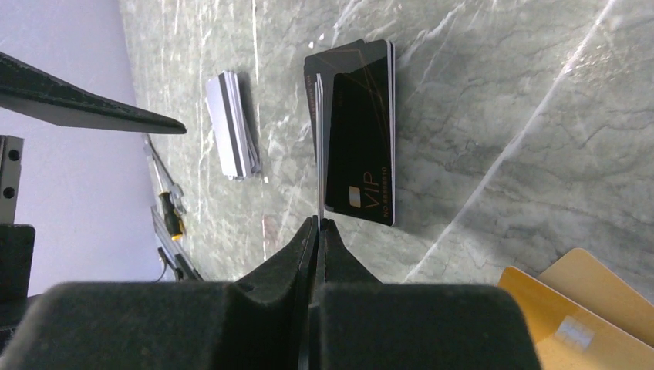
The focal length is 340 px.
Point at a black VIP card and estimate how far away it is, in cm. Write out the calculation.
Position in the image: (359, 189)
Opposite edges: (359, 69), (360, 217)
Size in the image = √((360 - 359)² + (217 - 69)²) = 148 px
True size ≈ 7.5 cm
Depth = focal length × true size / size in the image = 340 × 7.5 / 148 = 17.2 cm
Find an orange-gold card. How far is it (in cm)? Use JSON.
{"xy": [580, 342], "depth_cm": 10.8}
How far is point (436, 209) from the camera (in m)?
0.150
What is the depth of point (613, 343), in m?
0.101
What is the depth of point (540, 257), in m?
0.119
